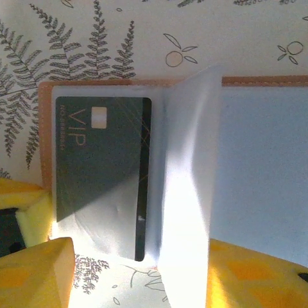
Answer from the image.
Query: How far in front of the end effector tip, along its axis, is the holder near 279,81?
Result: 43 mm.
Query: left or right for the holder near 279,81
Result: Right.
